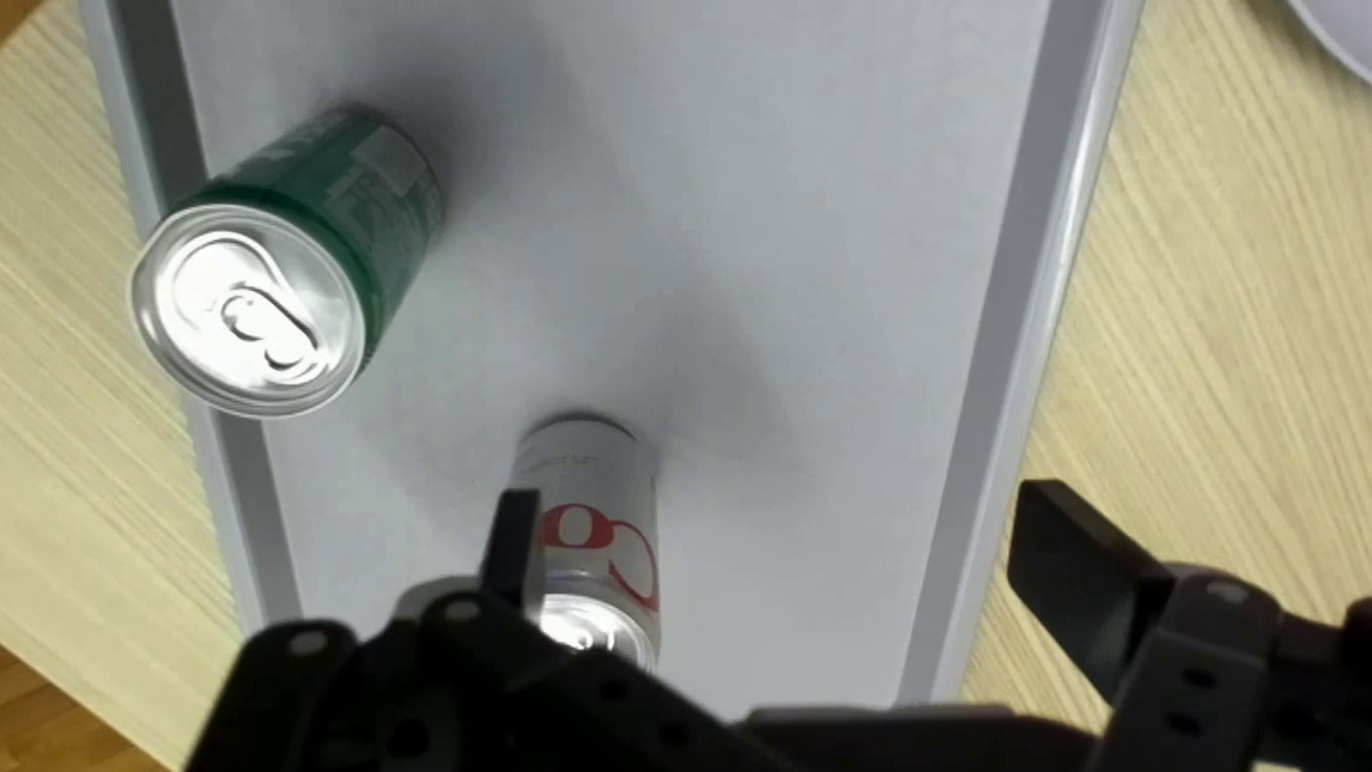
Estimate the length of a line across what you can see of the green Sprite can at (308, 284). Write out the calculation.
Actual size ≈ 5.3 cm
Edge pixels: (228, 171), (366, 365)
Size in the image = √((366 - 228)² + (365 - 171)²) = 238 px
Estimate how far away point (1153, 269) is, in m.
0.300
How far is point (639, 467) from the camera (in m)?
0.316
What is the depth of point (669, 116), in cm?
27.8
